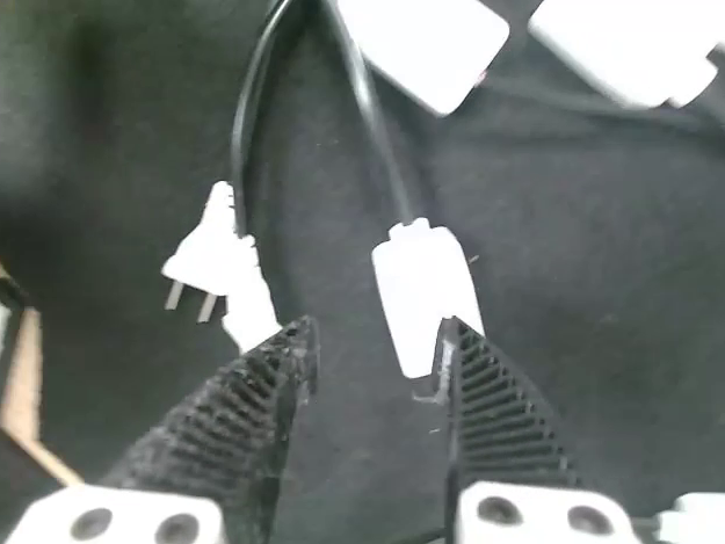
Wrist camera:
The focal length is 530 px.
* **depth of the spot at (720, 403):** 8.6 inches.
* **measured distance the spot at (432, 532) to the spot at (302, 281):** 5.0 inches.
* **the spot at (620, 528) camera distance:** 2.9 inches.
